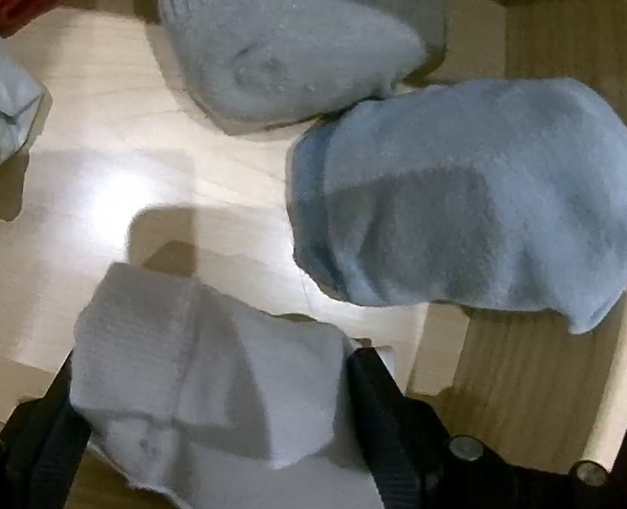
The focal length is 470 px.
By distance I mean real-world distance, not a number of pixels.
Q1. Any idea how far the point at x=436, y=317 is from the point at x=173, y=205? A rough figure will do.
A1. about 9 centimetres

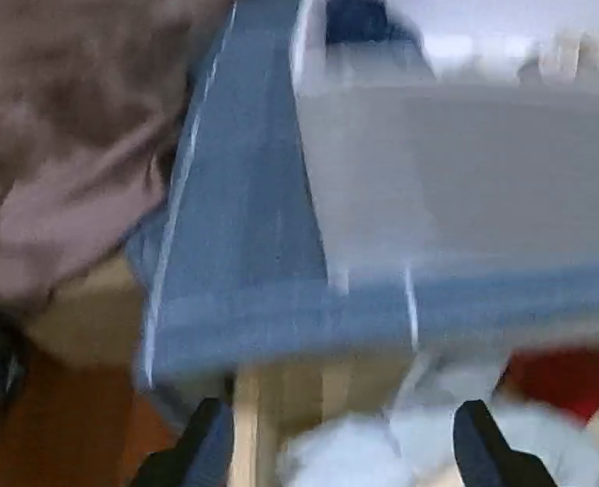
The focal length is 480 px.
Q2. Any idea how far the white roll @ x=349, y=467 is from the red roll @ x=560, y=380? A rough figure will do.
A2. about 16 centimetres

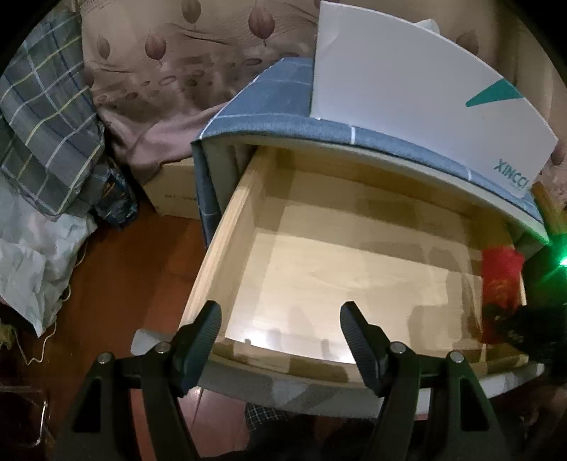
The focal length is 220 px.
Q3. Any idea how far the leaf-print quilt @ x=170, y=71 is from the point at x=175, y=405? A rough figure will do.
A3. about 68 centimetres

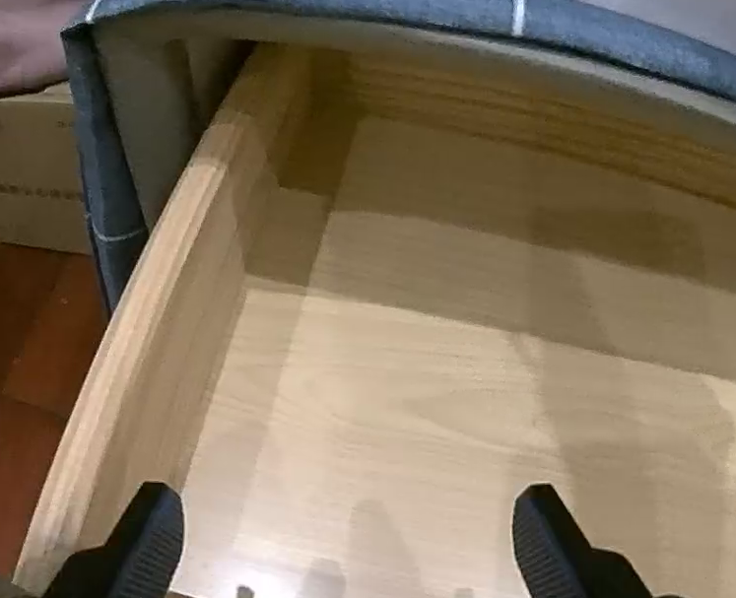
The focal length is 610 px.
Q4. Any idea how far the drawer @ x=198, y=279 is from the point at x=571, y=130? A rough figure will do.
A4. about 24 centimetres

